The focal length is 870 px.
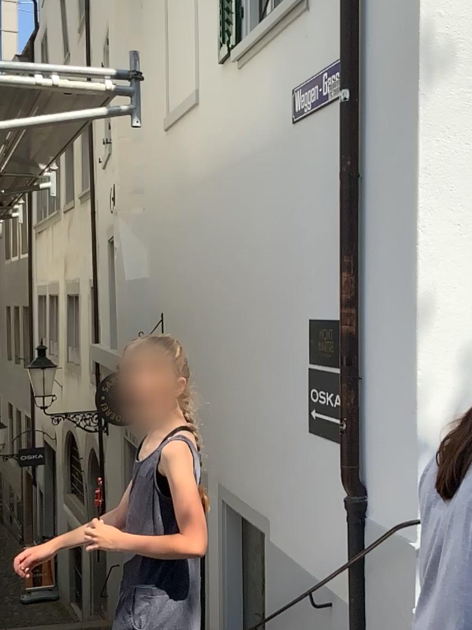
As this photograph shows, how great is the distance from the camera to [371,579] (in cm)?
444

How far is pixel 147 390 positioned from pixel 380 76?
2.55m

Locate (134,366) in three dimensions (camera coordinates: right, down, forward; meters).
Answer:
(-0.27, 0.14, 2.33)

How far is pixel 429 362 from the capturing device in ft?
13.5

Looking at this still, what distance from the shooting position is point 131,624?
2.33 m

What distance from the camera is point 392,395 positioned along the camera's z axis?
14.0 ft

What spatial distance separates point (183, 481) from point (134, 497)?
15 centimetres

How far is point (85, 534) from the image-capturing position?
7.96 feet

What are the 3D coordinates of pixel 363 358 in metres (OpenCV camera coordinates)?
(0.66, 0.22, 4.47)

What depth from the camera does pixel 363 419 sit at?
4481 mm

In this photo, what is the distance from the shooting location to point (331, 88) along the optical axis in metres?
4.91

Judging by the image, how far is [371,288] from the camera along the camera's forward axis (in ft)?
14.3

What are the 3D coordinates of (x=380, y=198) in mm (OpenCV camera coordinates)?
(710, -570, 4308)

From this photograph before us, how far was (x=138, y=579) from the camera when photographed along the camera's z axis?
7.61ft
